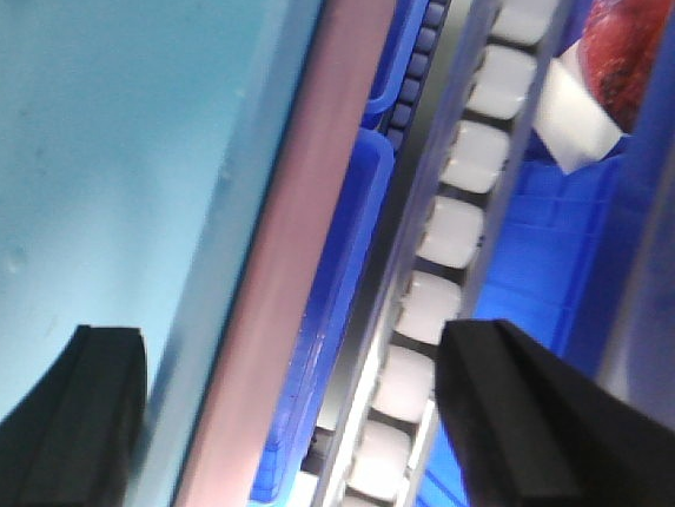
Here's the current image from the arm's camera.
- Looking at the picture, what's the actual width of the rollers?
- Approximately 1.0 inches
